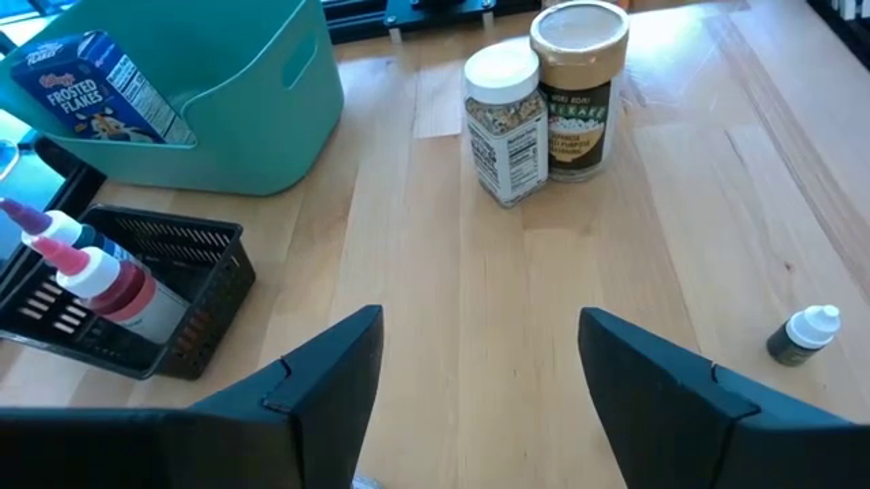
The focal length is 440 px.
1. Would a small pan to the right move the black basket at (x=188, y=249) closer to the edge of the picture?
yes
2. From which side should air be blown at the black basket at (x=188, y=249) to move it toward the photo's middle, left or right?
left
